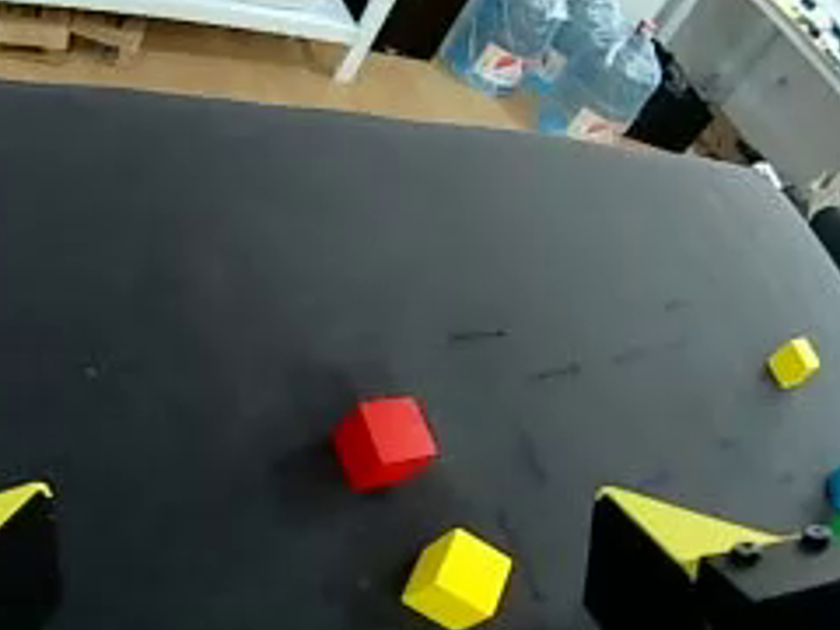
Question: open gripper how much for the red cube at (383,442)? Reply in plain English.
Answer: Best guess: 1.6 inches.

